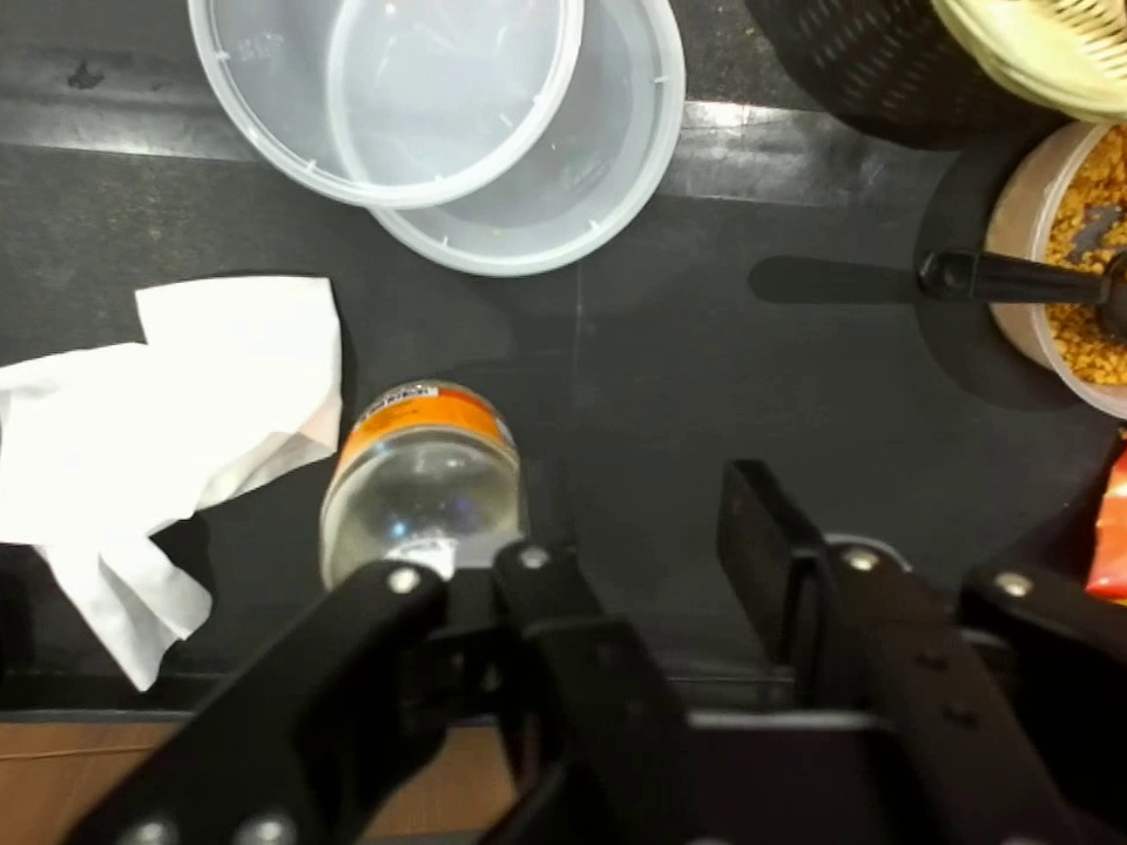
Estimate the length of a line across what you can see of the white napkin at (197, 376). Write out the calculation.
Physical size ≈ 12.9 cm
Edge pixels: (44, 559), (280, 277)
Apparent size = √((280 − 44)² + (559 − 277)²) = 368 px
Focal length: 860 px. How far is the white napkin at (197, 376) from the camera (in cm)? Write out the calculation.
Depth = focal length × physical size ÷ apparent size = 860 × 12.9 ÷ 368 = 30.1 cm
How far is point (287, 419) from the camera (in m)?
0.288
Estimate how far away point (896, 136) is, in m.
0.304
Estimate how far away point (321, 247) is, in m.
0.297
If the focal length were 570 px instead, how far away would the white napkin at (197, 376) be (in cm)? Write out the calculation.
Depth = focal length × physical size ÷ apparent size = 570 × 12.9 ÷ 368 = 20.0 cm
